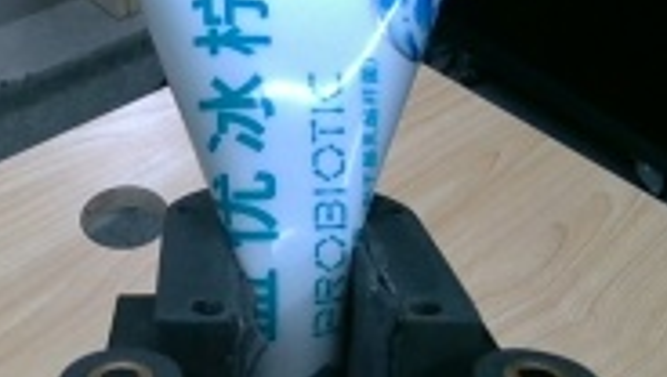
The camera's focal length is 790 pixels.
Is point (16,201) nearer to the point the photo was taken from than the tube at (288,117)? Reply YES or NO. NO
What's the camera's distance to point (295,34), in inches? That's 3.1 inches.
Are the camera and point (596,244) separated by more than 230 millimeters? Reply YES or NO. YES
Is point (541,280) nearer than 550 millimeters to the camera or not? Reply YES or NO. YES
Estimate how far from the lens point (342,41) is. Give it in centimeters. 8.0 centimeters or so.
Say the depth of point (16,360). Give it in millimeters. About 349 millimeters from the camera.
